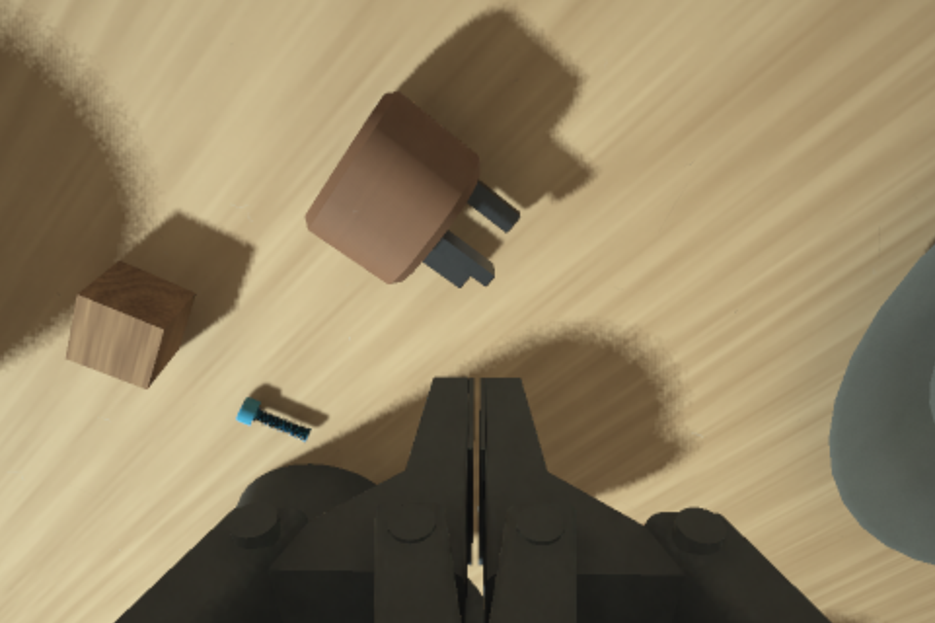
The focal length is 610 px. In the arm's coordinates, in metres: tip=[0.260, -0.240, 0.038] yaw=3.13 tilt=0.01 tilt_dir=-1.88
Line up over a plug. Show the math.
Plug: at (406, 197)
Going straight down, the gripper lands at: (477, 203)
Gap right in the image ≈ -0.017 m
Gap up in the image ≈ 0.012 m
Image right, in the arm's axes = (cos(yaw), sin(yaw)) = (cos(3.13), sin(3.13)) = (-1.000, 0.012)
Image up, in the arm's axes = (-sin(yaw), cos(yaw)) = (-0.012, -1.000)
Move = gap right × image right + gap up × image up = -0.017 × (-1.000, 0.012) + 0.012 × (-0.012, -1.000) = (0.017, -0.012) m
Goal = tip + move = (0.260, -0.240) + (0.017, -0.012) = (0.277, -0.252) m
Length of the move = √(0.017² + (-0.012)²) = 0.021 m
Lined up before moving (within 0.02 m)? 0.021 ≥ 0.02, so no
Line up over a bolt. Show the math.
Bolt: at (269, 419)
Going straight down, the gripper lands at: (477, 203)
Gap right in the image ≈ -0.073 m
Gap up in the image ≈ -0.076 m
Image right, in the arm's axes = (cos(yaw), sin(yaw)) = (cos(3.13), sin(3.13)) = (-1.000, 0.012)
Image up, in the arm's axes = (-sin(yaw), cos(yaw)) = (-0.012, -1.000)
Move = gap right × image right + gap up × image up = -0.073 × (-1.000, 0.012) + (-0.076) × (-0.012, -1.000) = (0.074, 0.075) m
Goal = tip + move = (0.260, -0.240) + (0.074, 0.075) = (0.334, -0.165) m
Length of the move = √(0.074² + 0.075²) = 0.105 m
Lined up before moving (within 0.02 m)? 0.105 ≥ 0.02, so no
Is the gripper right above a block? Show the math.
Block: at (129, 324)
Going straight down, the gripper lands at: (477, 203)
Gap right in the image ≈ -0.100 m
Gap up in the image ≈ -0.027 m
Image right, in the arm's axes = (cos(yaw), sin(yaw)) = (cos(3.13), sin(3.13)) = (-1.000, 0.012)
Image up, in the arm's axes = (-sin(yaw), cos(yaw)) = (-0.012, -1.000)
Move = gap right × image right + gap up × image up = -0.100 × (-1.000, 0.012) + (-0.027) × (-0.012, -1.000) = (0.100, 0.026) m
Goal = tip + move = (0.260, -0.240) + (0.100, 0.026) = (0.360, -0.214) m
Length of the move = √(0.100² + 0.026²) = 0.103 m
Lined up (within 0.02 m)? 0.103 ≥ 0.02, so no
